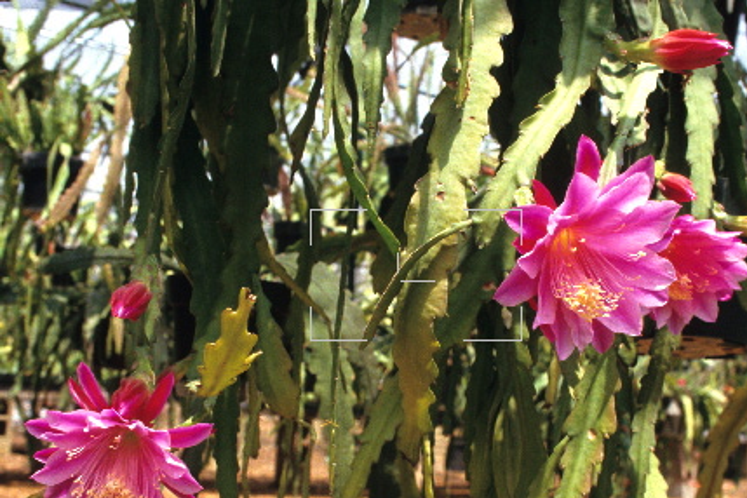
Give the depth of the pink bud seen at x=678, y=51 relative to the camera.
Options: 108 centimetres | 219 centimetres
108 centimetres
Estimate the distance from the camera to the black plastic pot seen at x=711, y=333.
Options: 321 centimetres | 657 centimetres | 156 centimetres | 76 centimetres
156 centimetres
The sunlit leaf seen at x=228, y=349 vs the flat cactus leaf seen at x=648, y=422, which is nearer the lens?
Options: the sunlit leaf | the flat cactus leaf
the sunlit leaf
